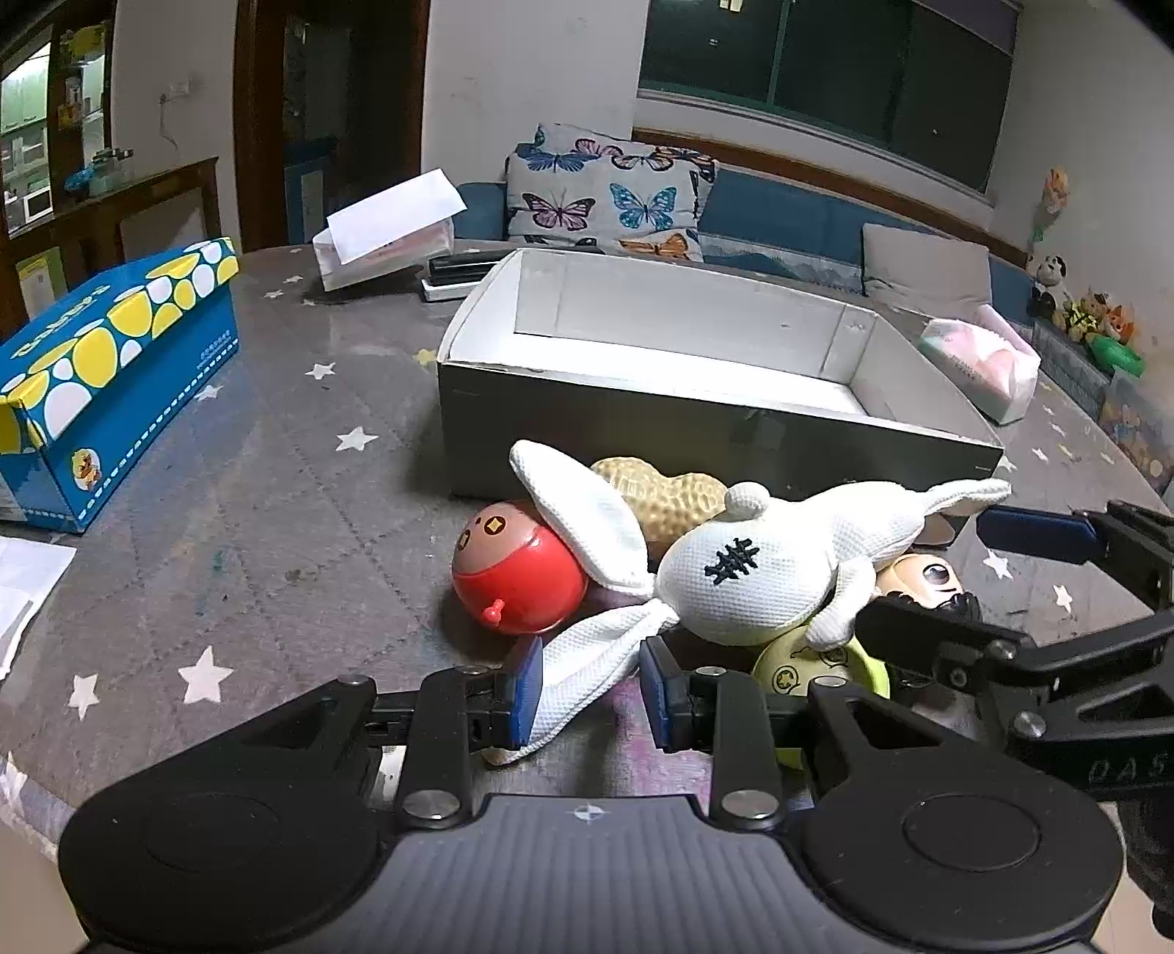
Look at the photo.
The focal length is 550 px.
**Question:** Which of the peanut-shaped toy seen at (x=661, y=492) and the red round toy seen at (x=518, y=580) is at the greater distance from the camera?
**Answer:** Of the peanut-shaped toy seen at (x=661, y=492) and the red round toy seen at (x=518, y=580), the more remote from the camera is the peanut-shaped toy.

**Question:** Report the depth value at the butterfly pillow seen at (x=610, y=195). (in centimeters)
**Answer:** The distance between the lens and the butterfly pillow seen at (x=610, y=195) is 146.9 cm.

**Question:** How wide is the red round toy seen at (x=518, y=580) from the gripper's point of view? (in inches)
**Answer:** The estimated width of the red round toy seen at (x=518, y=580) is 1.8 in.

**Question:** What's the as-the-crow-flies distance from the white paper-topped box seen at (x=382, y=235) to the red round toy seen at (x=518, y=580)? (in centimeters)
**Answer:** Measured point to point, the white paper-topped box seen at (x=382, y=235) and the red round toy seen at (x=518, y=580) are 38.8 cm apart.

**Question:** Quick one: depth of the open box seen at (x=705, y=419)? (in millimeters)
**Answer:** Relative to the camera, the open box seen at (x=705, y=419) sits at a depth of 223 mm.

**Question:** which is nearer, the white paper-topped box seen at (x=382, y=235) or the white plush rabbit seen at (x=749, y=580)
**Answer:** In the comparison between the white paper-topped box seen at (x=382, y=235) and the white plush rabbit seen at (x=749, y=580), the closer to the camera is the white plush rabbit.

